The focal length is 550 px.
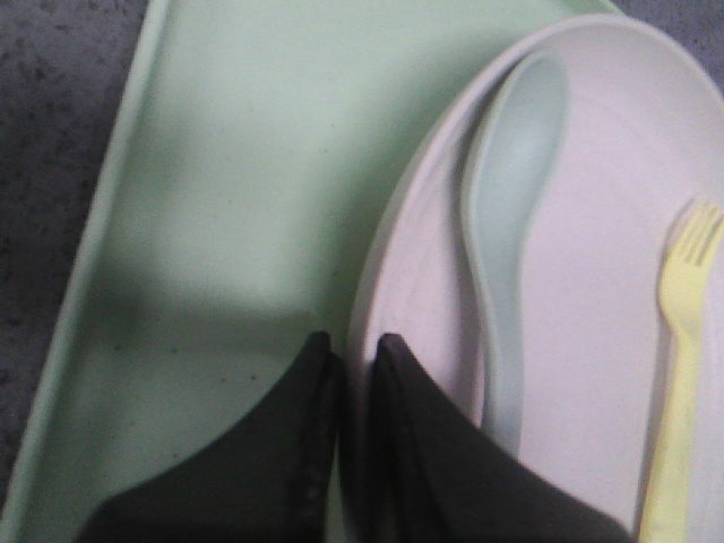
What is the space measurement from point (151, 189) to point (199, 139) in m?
0.02

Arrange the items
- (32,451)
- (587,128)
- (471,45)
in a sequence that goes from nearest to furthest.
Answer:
(32,451)
(471,45)
(587,128)

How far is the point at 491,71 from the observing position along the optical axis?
148 millimetres

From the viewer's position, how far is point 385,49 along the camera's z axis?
6.08 inches

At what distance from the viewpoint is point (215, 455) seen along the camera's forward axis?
0.07 meters

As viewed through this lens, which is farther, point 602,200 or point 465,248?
point 602,200

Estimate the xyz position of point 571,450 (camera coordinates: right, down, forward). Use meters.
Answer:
(0.068, 0.067, 0.183)

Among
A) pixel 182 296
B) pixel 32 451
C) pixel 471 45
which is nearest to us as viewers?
pixel 32 451

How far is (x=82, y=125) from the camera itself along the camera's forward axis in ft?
0.36

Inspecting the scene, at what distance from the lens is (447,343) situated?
15.7cm

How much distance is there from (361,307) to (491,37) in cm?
10.8

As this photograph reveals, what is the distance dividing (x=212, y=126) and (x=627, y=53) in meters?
0.14

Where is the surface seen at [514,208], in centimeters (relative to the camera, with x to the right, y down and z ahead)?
(4.3, -1.1, 15.8)

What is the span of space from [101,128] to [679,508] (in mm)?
224

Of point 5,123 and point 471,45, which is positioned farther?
point 471,45

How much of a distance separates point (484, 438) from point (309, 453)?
0.03 metres

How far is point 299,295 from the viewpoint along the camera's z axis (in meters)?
0.13

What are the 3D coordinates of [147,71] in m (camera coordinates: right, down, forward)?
(-0.042, -0.034, 0.109)

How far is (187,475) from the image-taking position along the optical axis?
0.216 ft

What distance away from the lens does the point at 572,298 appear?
7.39 inches

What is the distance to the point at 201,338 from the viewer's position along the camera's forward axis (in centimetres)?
11.7

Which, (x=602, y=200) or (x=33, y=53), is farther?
(x=602, y=200)

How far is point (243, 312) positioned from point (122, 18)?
0.07 metres
